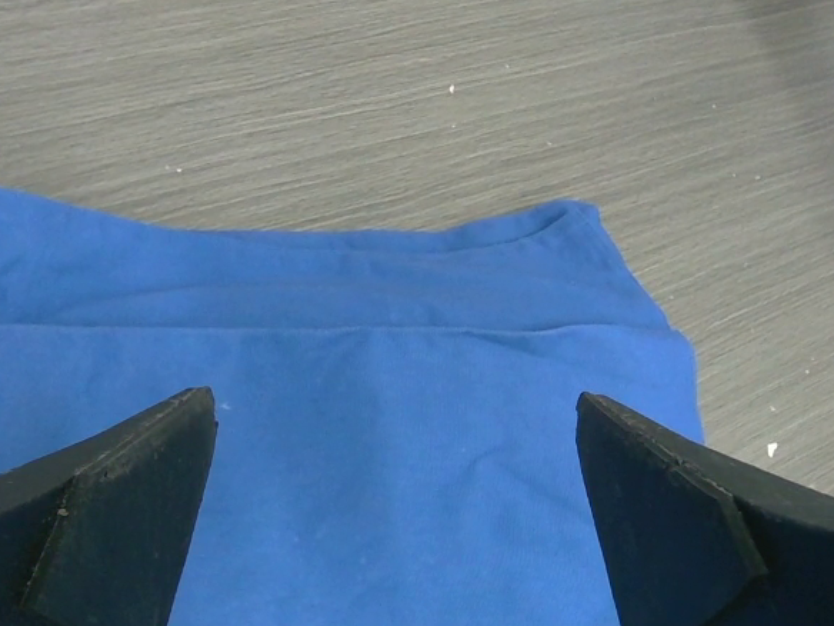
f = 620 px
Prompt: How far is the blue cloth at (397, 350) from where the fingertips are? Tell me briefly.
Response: About 11.5 centimeters.

